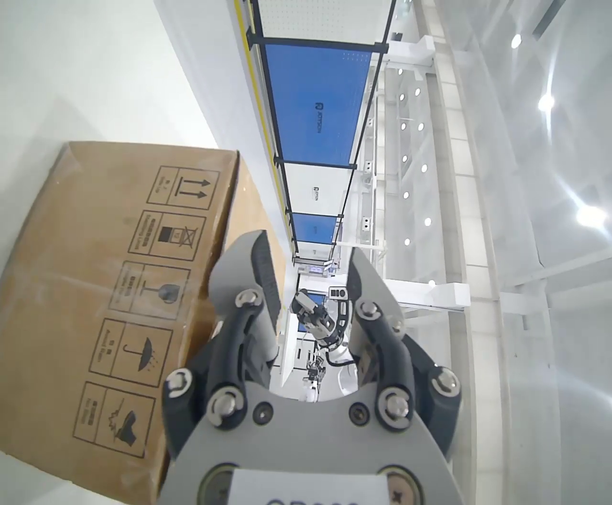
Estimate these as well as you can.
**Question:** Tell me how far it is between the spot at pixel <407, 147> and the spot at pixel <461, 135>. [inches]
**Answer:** 67.3in

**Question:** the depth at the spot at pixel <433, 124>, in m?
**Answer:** 5.992m

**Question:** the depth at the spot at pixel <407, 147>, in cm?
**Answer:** 679.4cm

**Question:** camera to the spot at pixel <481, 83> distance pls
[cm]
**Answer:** 481.3cm

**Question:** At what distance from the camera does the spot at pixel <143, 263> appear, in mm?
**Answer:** 149mm

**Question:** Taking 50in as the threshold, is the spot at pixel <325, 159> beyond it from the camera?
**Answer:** yes

